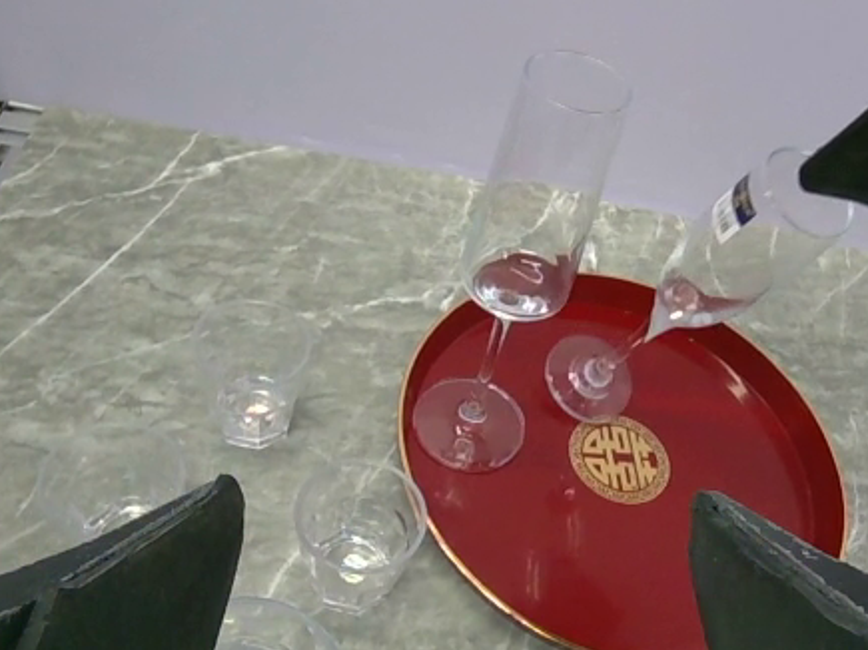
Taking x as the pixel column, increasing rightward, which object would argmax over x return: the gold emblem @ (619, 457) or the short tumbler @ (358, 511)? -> the gold emblem
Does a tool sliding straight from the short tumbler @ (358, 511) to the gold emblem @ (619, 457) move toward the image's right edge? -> yes
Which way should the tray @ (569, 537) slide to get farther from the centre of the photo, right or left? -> right
